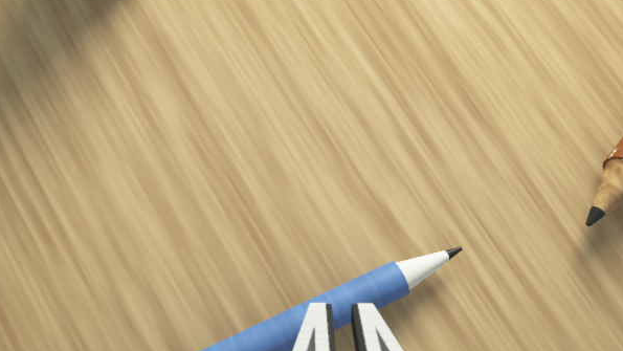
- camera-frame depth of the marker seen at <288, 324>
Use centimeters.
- About 14.7 centimeters.
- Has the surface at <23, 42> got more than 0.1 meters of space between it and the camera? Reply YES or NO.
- YES
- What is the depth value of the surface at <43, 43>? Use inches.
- Maybe 6.7 inches.
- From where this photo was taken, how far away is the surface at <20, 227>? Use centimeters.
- 15.4 centimeters.
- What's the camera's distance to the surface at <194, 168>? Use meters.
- Its depth is about 0.165 meters.
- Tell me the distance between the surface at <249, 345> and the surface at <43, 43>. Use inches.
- Close to 4.7 inches.
